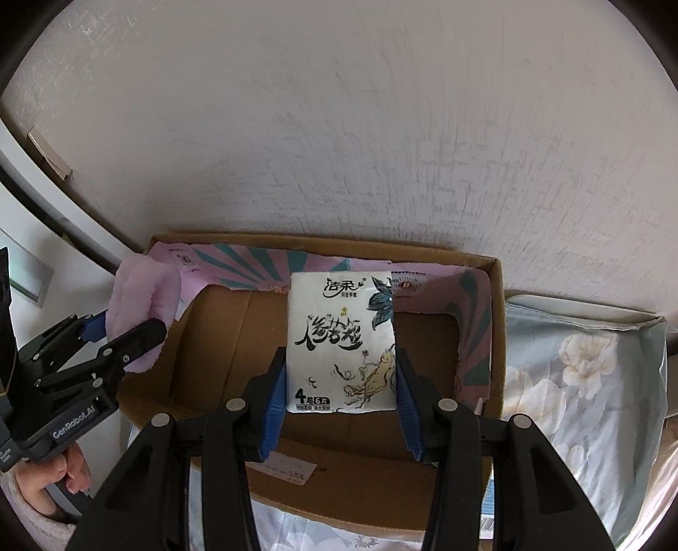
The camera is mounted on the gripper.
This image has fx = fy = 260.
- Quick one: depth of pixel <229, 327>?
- Pixel <229, 327> sits about 279 millimetres away.
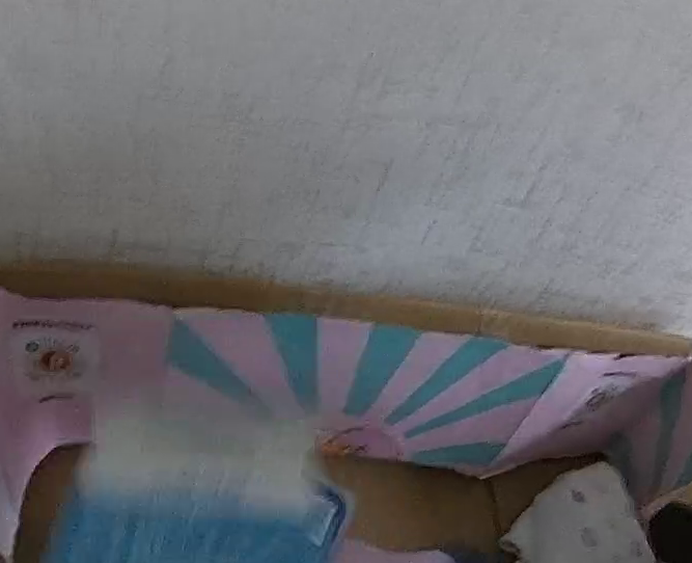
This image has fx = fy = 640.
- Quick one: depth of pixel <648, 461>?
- Pixel <648, 461> sits about 294 millimetres away.
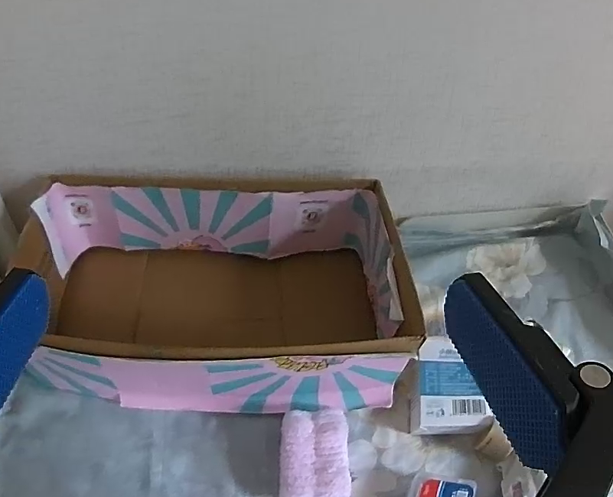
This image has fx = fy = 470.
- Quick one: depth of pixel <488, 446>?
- Pixel <488, 446> sits about 377 millimetres away.
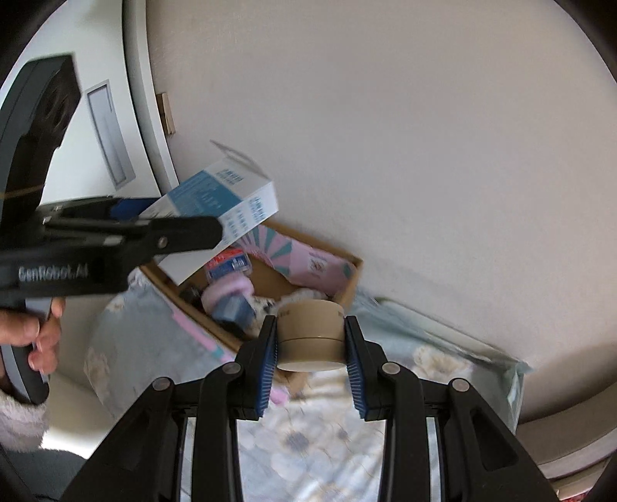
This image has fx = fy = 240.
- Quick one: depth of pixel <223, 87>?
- Pixel <223, 87> sits about 224 millimetres away.
